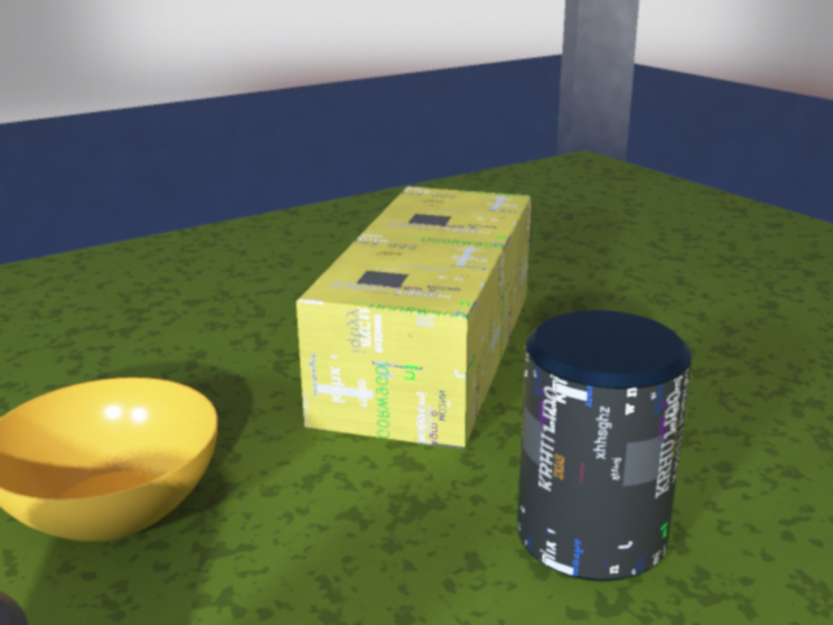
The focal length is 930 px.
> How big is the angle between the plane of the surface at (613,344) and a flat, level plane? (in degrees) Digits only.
0
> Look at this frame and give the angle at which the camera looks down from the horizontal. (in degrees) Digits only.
24
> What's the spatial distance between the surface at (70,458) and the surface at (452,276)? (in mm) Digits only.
240
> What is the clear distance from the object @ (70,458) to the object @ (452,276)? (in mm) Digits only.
64
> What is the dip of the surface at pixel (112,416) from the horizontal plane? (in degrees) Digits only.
61
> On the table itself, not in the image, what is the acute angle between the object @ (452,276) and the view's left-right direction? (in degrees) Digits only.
75
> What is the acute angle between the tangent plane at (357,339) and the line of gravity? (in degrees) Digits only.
0
